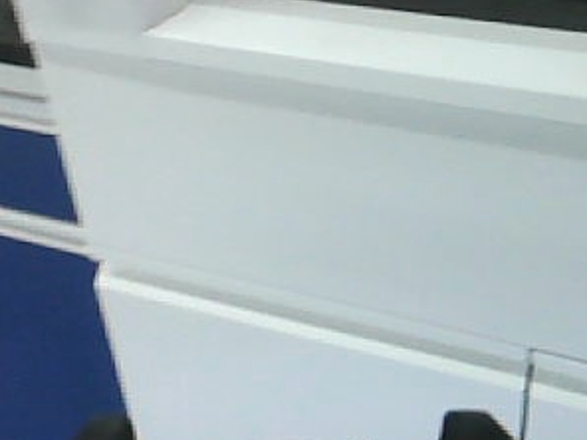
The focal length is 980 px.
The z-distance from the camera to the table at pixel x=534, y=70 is 0.565 meters.
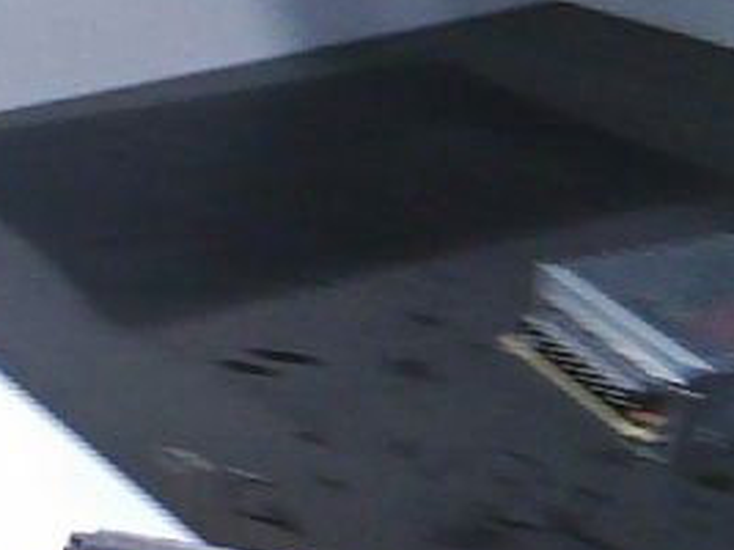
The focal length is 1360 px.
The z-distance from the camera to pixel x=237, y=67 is 0.985 meters.
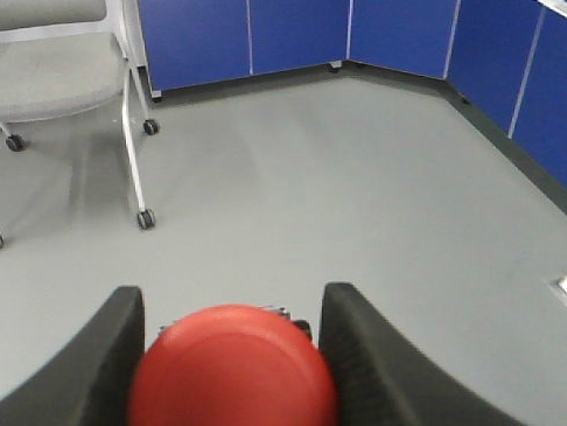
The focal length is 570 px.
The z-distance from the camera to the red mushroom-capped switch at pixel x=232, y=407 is 0.096 meters.
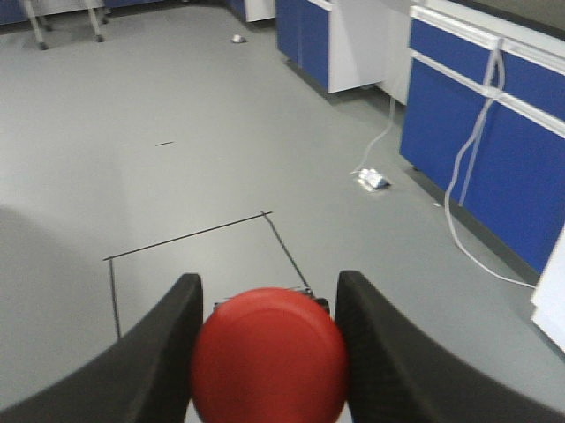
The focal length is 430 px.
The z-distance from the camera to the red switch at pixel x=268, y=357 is 0.091 meters.
